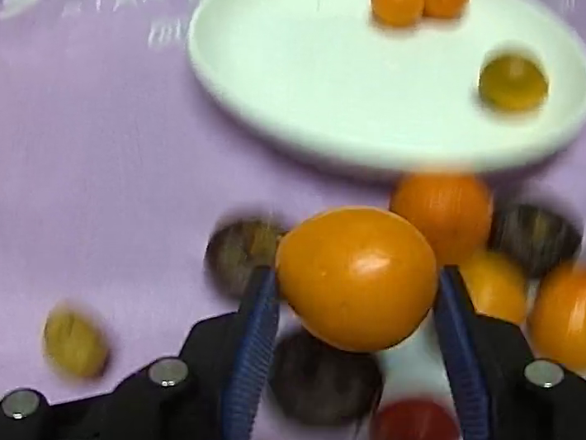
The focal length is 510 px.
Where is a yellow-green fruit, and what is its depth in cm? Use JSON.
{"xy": [512, 82], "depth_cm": 27.5}
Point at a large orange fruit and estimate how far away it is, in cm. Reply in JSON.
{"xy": [356, 289], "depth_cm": 10.5}
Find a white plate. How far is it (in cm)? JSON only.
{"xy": [289, 70], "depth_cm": 30.8}
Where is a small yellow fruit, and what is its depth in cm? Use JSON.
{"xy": [74, 343], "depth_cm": 15.0}
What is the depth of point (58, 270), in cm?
19.1
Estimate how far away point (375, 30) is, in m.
0.359
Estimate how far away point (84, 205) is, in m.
0.219
